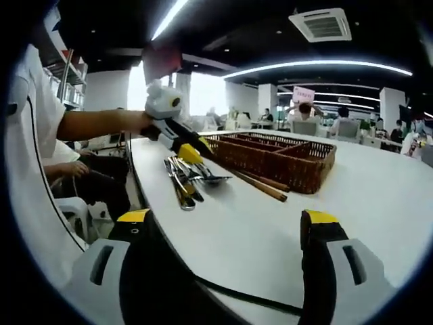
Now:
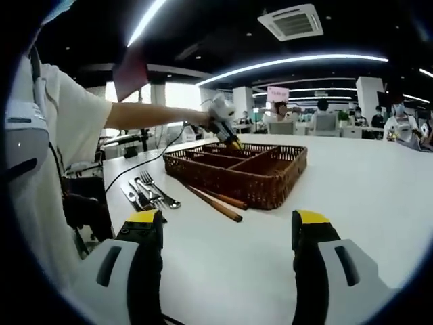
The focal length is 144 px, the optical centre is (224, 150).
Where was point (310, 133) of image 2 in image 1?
[332, 137]
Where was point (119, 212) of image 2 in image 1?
[153, 186]
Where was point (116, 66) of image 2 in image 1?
[145, 52]
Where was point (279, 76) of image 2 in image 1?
[305, 77]
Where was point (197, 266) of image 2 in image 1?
[250, 241]
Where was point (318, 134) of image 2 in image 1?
[340, 139]
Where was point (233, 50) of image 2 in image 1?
[261, 46]
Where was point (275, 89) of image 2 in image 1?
[301, 89]
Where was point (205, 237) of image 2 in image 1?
[253, 214]
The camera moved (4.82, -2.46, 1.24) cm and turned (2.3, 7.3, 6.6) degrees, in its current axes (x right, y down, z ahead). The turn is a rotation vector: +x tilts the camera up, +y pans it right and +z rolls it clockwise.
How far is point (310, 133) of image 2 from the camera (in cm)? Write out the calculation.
In image 1: (332, 137)
Lens distortion: too large to triangulate
Estimated depth ≈ 223.8 cm
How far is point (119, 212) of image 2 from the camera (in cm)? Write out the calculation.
In image 1: (153, 186)
Lens distortion: too large to triangulate
Estimated depth ≈ 18.9 cm
